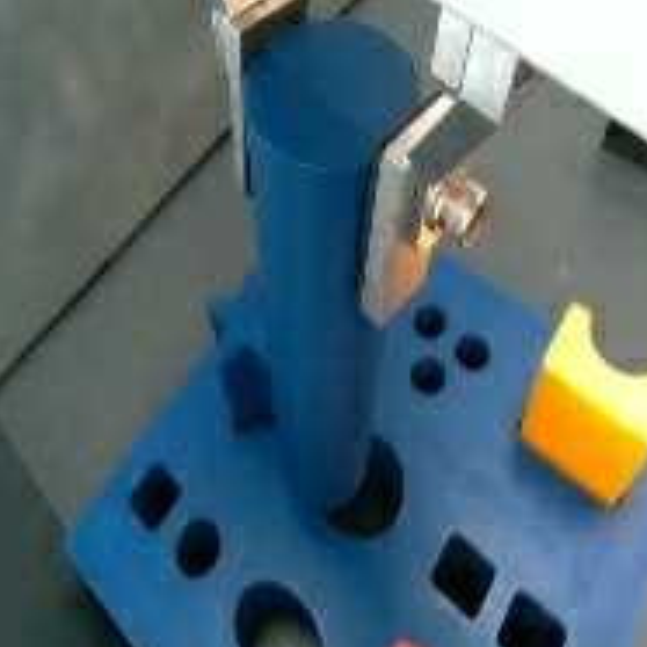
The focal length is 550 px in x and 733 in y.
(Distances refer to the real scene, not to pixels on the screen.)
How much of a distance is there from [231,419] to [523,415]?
0.482 ft

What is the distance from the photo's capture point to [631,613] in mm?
236

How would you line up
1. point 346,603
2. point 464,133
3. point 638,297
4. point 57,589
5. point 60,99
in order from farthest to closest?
1. point 60,99
2. point 638,297
3. point 57,589
4. point 346,603
5. point 464,133

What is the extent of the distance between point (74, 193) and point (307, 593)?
0.288m

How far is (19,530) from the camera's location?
283 millimetres

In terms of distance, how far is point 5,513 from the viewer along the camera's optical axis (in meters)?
0.284

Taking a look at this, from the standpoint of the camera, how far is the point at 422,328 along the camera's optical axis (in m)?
0.327

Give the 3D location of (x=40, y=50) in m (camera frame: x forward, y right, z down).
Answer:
(0.384, -0.207, -0.150)

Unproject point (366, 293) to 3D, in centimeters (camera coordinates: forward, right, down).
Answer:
(13.9, 1.1, -0.6)

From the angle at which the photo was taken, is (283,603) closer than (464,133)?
No

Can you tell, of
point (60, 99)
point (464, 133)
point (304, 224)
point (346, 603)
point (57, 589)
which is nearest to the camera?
point (464, 133)

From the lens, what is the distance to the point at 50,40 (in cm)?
38.8

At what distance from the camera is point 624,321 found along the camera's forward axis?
0.357 metres

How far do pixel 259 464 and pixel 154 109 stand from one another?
26.0 centimetres

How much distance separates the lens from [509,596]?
0.242 m

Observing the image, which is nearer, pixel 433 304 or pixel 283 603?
pixel 283 603

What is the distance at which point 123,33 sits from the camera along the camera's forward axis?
1.367ft

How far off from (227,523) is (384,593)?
79 mm

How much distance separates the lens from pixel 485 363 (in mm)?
309

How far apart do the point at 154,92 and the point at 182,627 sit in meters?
0.316

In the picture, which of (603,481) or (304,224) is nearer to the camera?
(304,224)

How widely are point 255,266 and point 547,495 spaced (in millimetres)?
231

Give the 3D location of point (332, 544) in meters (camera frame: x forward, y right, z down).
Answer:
(0.257, 0.004, 0.078)
